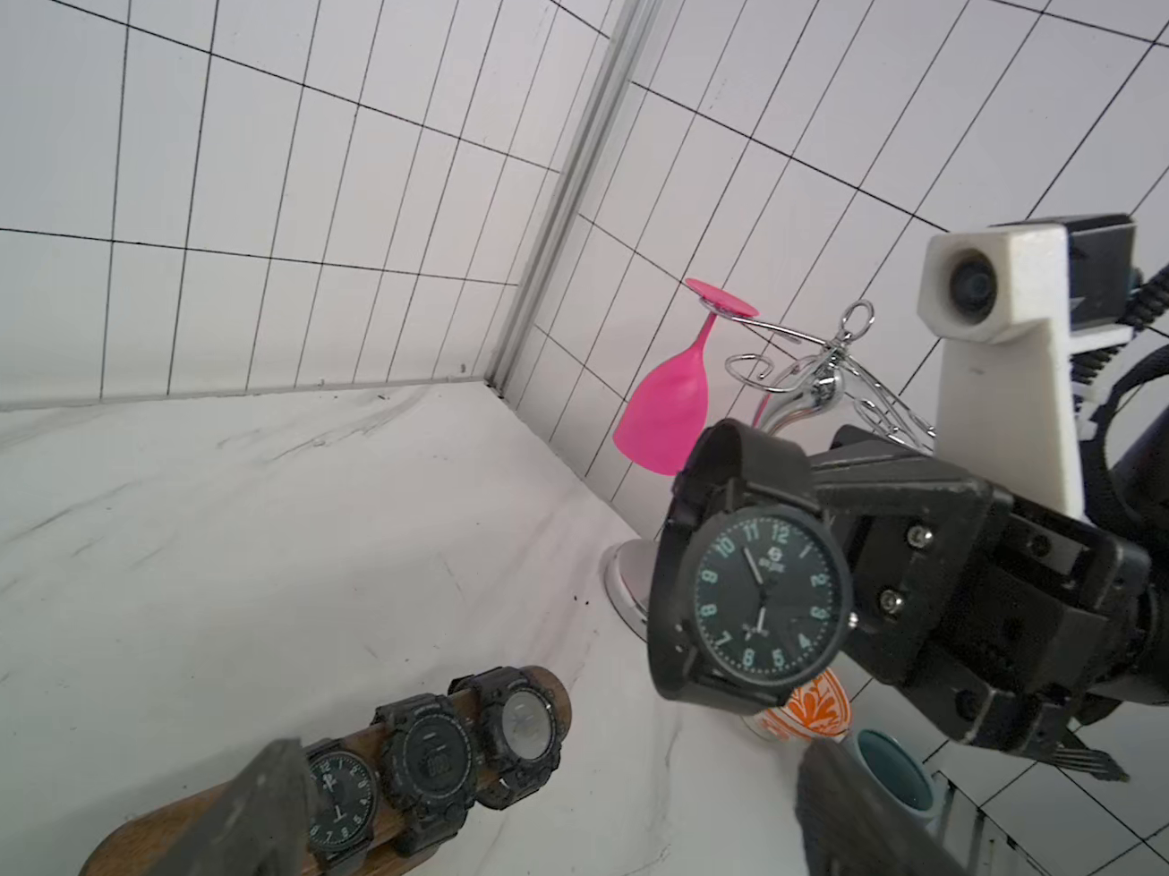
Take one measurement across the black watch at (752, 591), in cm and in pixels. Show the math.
True size ~ 6.3 cm
Endpoints: (727, 710), (784, 440)
Size in the image = sqrt((784 - 727)**2 + (710 - 440)**2) = 276 px
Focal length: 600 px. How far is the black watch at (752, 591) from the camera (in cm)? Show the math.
Depth = focal length * true size / size in the image = 600 * 6.3 / 276 = 13.7 cm
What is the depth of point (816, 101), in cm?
63.8
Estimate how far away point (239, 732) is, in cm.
36.7
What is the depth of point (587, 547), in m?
0.67
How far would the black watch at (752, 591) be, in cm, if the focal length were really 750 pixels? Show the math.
Depth = focal length * true size / size in the image = 750 * 6.3 / 276 = 17.1 cm
